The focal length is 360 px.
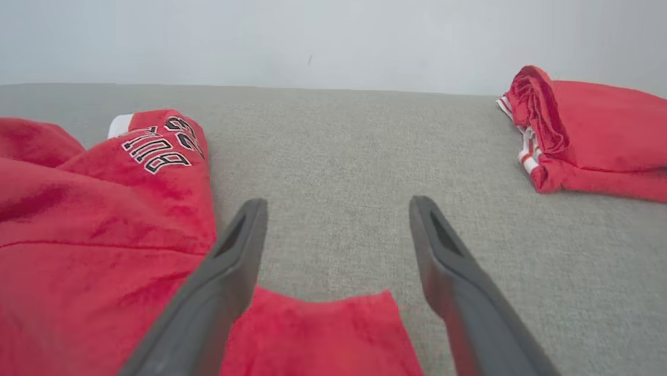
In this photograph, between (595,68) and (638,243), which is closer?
(638,243)

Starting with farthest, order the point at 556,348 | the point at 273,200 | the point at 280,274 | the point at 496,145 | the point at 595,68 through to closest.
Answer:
the point at 595,68, the point at 496,145, the point at 273,200, the point at 280,274, the point at 556,348

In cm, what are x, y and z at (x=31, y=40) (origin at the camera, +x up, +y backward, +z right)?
(26.4, -66.2, -54.1)

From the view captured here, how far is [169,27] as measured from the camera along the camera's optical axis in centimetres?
61.9

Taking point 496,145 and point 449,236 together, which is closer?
point 449,236

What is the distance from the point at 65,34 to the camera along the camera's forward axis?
0.648 meters

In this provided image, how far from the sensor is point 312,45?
60.1cm

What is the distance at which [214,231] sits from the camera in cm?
21.5

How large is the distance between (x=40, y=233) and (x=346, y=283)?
15.6 centimetres

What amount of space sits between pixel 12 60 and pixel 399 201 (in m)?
0.816

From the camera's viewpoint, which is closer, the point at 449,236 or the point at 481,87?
the point at 449,236

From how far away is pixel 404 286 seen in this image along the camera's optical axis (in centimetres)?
20.2

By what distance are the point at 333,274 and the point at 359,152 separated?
0.132m

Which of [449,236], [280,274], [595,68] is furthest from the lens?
[595,68]

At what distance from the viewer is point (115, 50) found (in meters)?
0.653

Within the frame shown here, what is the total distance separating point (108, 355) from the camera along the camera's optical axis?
0.150 meters

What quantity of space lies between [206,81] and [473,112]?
1.579ft

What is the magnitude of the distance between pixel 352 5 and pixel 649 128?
0.432 meters

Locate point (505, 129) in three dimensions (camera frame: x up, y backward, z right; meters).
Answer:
(0.057, -0.346, 0.168)

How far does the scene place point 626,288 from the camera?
194 millimetres

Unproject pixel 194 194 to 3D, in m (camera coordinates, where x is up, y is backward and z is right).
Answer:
(-0.004, -0.223, -0.084)

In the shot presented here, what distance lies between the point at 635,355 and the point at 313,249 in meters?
0.180

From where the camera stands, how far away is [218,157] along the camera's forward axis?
1.020 ft
